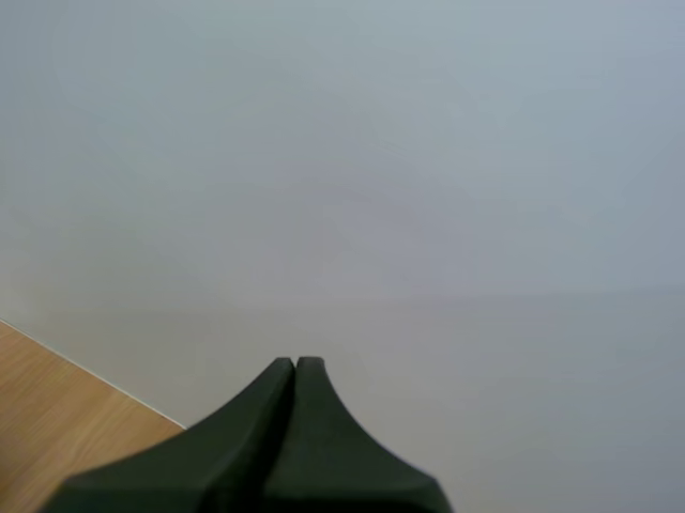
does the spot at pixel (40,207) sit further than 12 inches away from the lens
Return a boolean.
True

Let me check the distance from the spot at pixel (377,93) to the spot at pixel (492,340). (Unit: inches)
Just about 7.8 inches.

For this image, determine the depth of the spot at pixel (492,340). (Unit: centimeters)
The spot at pixel (492,340) sits about 31.7 centimeters away.

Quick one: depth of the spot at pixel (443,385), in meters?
It's roughly 0.349 meters from the lens.

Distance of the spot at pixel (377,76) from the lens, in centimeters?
Around 25.7 centimeters.

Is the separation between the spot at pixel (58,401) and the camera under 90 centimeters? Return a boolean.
True

